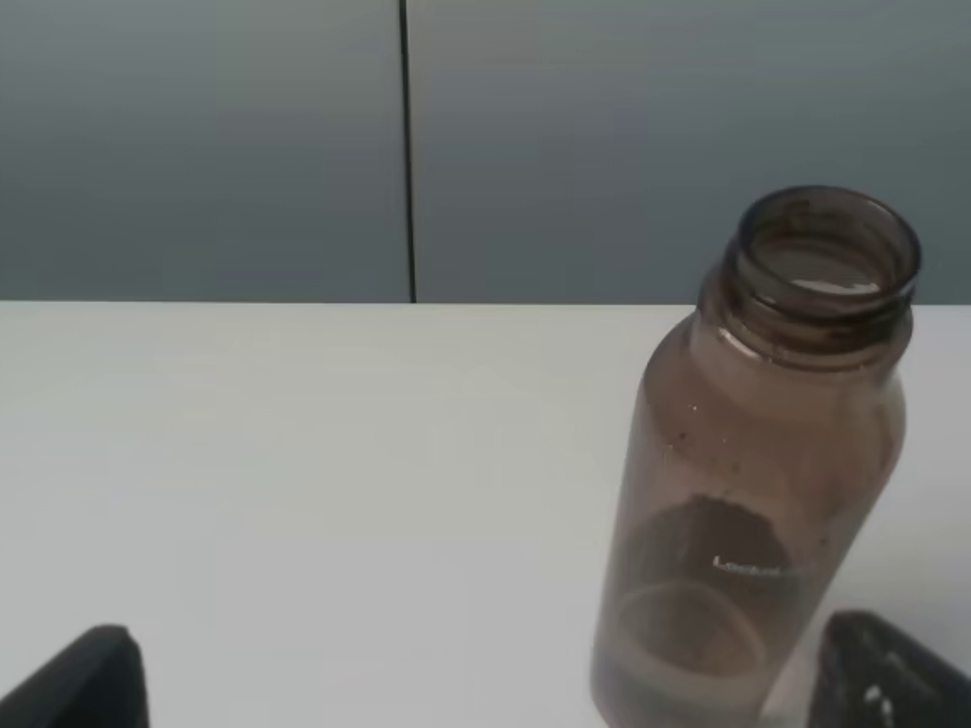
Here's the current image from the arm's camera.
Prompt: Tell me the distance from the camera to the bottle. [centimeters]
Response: 24.9 centimetres

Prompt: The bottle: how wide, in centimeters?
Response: 6.3 centimetres

